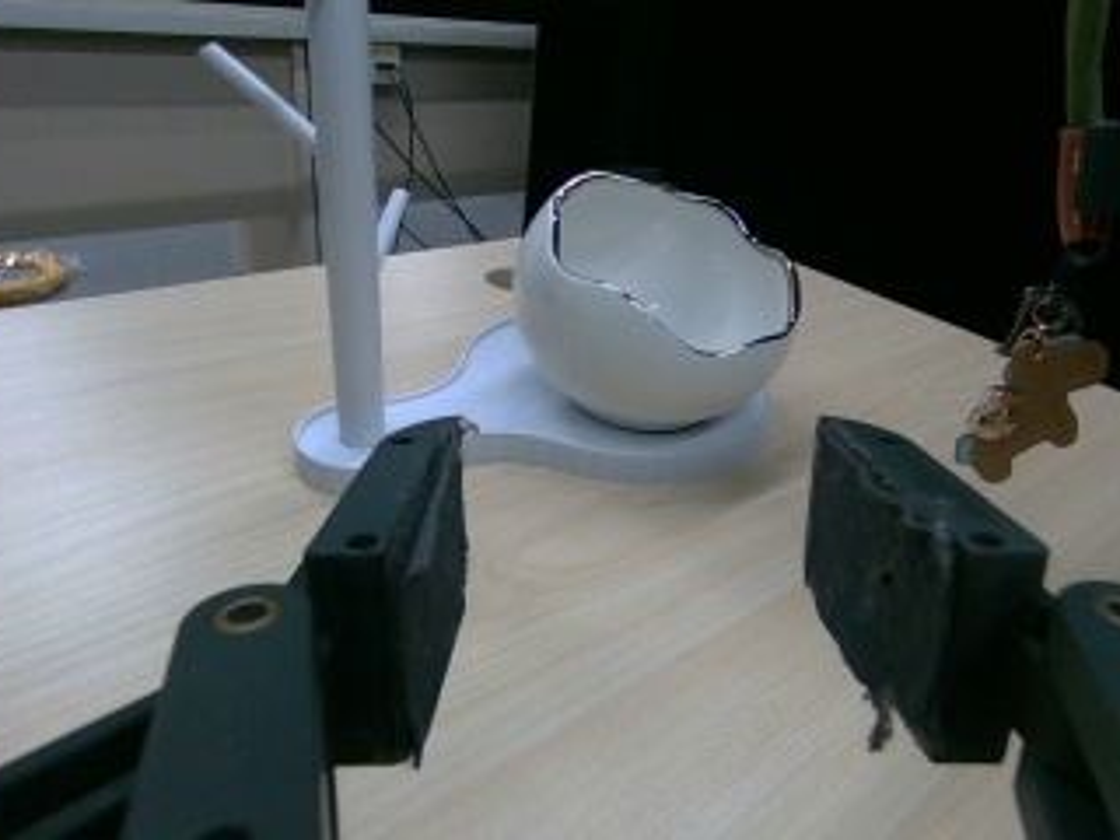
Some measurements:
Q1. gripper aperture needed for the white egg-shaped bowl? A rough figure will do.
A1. 0.12 metres wide.

